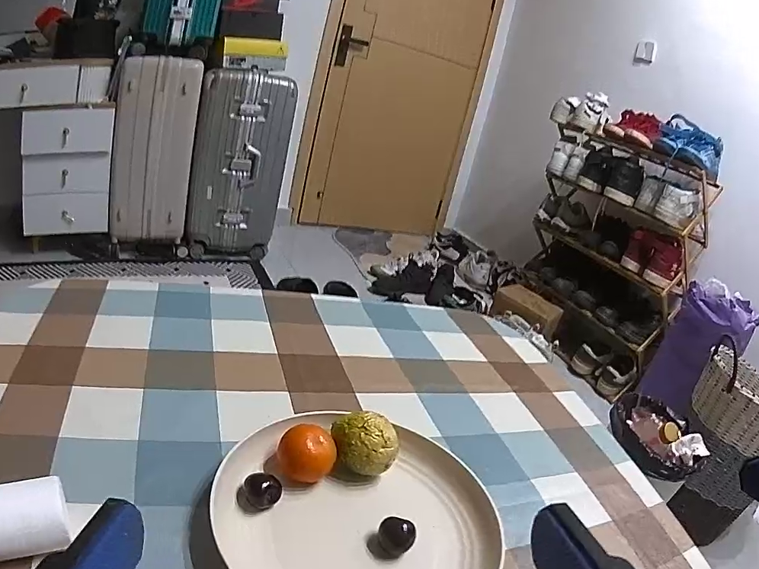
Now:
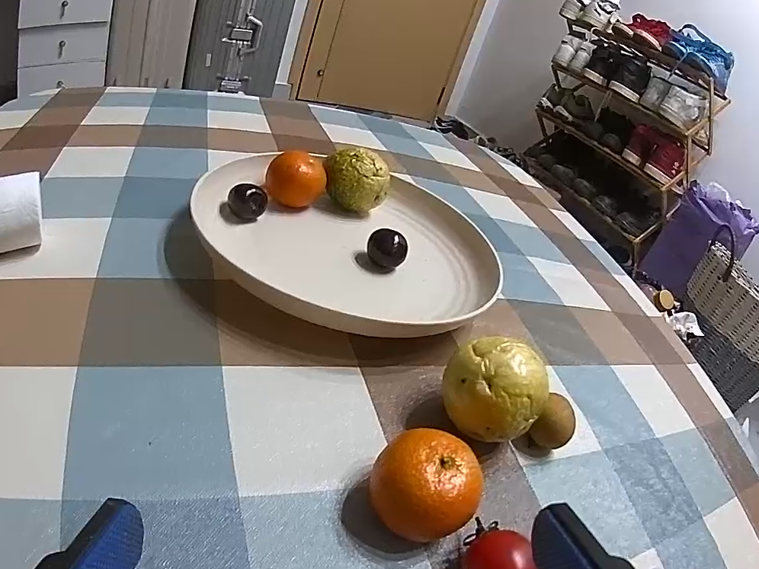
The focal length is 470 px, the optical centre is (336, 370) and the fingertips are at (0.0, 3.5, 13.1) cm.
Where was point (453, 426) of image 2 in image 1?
out of view
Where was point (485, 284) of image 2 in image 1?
[489, 556]
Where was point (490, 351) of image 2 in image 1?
out of view
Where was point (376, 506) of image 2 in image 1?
out of view
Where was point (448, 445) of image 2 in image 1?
out of view
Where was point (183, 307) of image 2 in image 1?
out of view
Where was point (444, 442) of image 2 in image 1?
out of view
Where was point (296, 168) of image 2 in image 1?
[307, 448]
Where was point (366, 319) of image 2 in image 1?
out of view
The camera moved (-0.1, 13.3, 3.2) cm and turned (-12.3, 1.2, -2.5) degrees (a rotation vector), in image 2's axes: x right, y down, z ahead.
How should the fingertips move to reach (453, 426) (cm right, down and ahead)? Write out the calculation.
Match in image 1: out of view, so can't triangulate
Depth by eye ≈ 23.9 cm
Right of the camera ≈ 6.1 cm
Down from the camera ≈ 3.0 cm
From the fingertips = (right, down, depth) − fingertips = (6.1, 3.0, 23.9) − (0.0, 3.5, 13.1) = (6.1, -0.5, 10.8) cm
Between the fingers? no
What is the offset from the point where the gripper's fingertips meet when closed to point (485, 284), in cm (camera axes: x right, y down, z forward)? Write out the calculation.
Match in image 1: (489, 556)
Lens distortion: too large to triangulate
Depth by eye ≈ 31.3 cm
Right of the camera ≈ 10.4 cm
Down from the camera ≈ -6.0 cm
From the fingertips = (right, down, depth) − fingertips = (10.4, -6.0, 31.3) − (0.0, 3.5, 13.1) = (10.4, -9.5, 18.2) cm
Between the fingers? no
